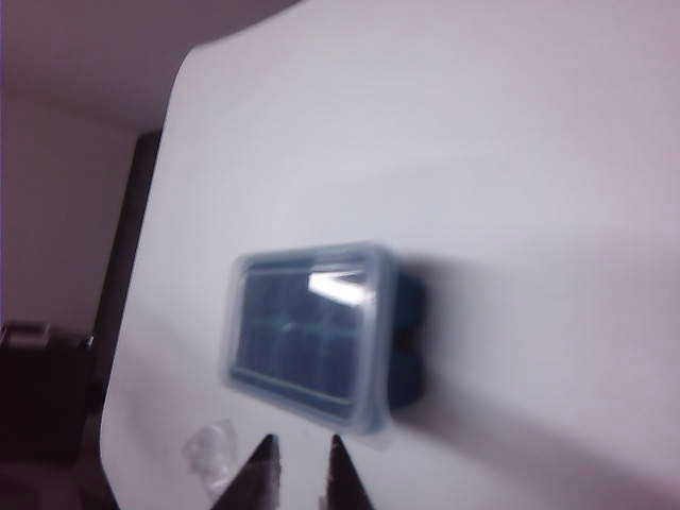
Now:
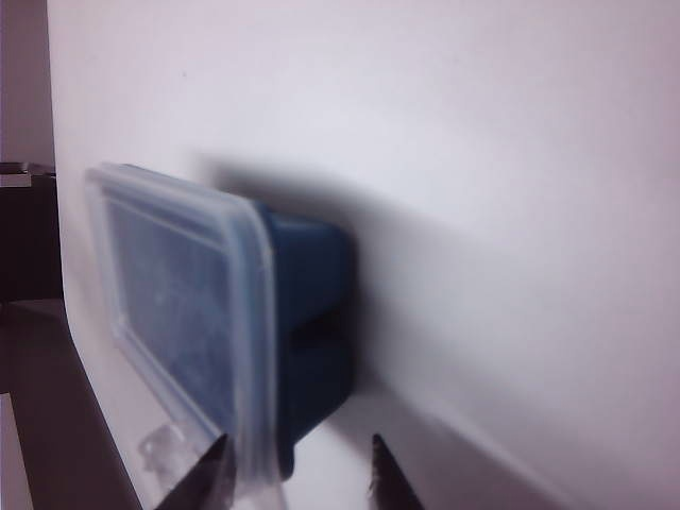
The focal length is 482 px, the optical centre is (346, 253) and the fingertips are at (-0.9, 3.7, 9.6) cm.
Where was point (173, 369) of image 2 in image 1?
[288, 376]
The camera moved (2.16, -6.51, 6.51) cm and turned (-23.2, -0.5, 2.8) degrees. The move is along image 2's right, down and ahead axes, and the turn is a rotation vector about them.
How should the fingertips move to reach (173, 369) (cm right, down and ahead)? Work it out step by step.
In image 1: (288, 376)
Lens distortion: small
Without the rotation = (288, 376) rotated by (23.2, 0.5, -2.8) degrees = (295, 180)
Shift in y = 180 − 369 = -189 px
Pixels from centre = 180 − 253 = -73 px
Depth = (focal length × move down − pixels from centre × move ahead) ÷ shift = (482 × (-6.51) − (-73) × 6.51) ÷ (-189) = (-3137.82 − (-475.23)) ÷ (-189) = -2662.59 ÷ (-189) = 14.1 cm
Right of the camera = (x − centre x) × depth ÷ focal length = (173 − 346) × 14.1 ÷ 482 = -5.1 cm
Down from the camera = (y − centre y) × depth ÷ focal length = (369 − 253) × 14.1 ÷ 482 = 3.4 cm
Offset = (right, down, depth) − fingertips = (-5.1, 3.4, 14.1) − (-0.9, 3.7, 9.6) = (-4.2, -0.3, 4.5) cm
If I closed now, would that point be between the fingertips? no
